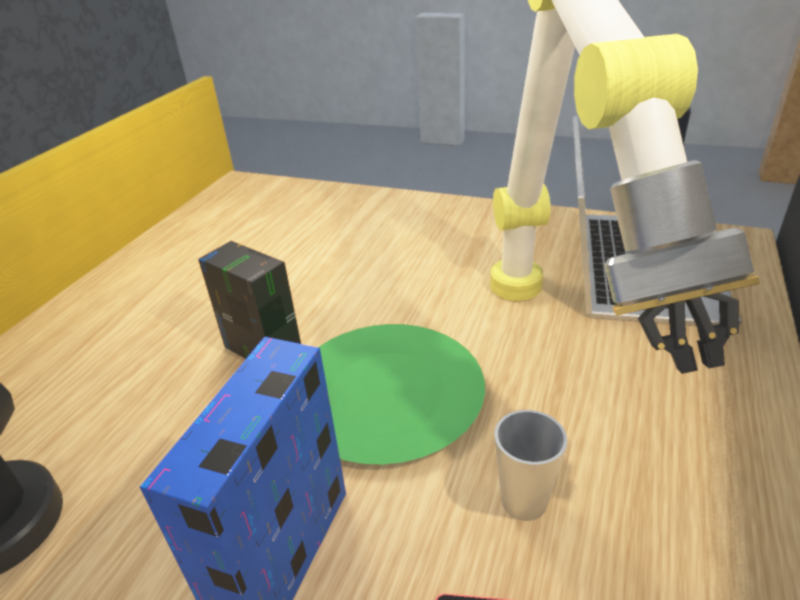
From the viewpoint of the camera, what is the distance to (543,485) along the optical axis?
0.580 m

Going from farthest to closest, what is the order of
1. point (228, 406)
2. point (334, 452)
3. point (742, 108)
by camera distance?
point (742, 108) > point (334, 452) > point (228, 406)

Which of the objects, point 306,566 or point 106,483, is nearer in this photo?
point 306,566

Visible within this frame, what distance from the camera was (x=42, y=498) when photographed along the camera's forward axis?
0.640m

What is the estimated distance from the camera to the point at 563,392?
76.8 cm

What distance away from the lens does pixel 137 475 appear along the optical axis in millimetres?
701

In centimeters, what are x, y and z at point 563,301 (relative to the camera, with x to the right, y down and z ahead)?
(25.2, 0.2, 92.4)

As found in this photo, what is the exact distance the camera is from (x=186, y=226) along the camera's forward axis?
1203 millimetres

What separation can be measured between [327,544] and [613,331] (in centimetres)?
49.6

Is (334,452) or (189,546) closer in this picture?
(189,546)

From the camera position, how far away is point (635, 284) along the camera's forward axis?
1.504 ft

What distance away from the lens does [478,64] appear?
11.711 ft

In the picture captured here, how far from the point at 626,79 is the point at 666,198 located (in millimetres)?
89

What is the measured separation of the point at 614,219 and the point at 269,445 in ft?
2.740

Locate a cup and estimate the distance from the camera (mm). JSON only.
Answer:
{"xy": [526, 477], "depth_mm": 570}

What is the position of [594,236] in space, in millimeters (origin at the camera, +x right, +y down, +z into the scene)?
(340, -111, 1050)

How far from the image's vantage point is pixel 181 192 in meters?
1.274

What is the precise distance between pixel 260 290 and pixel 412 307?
26.7 centimetres
